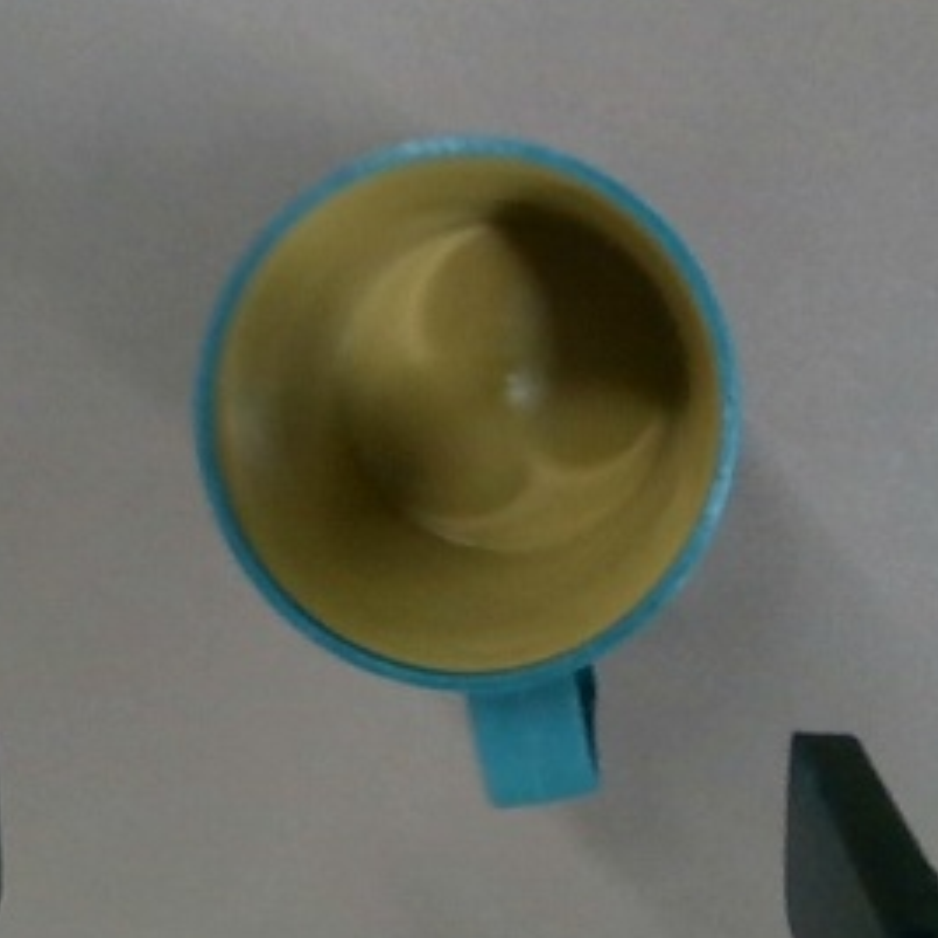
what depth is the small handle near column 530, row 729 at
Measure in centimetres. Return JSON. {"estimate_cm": 21.1}
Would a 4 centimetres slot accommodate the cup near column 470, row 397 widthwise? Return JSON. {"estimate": false}
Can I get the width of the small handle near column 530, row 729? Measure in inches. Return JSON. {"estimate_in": 0.7}
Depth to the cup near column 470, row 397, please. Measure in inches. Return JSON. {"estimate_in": 11.8}
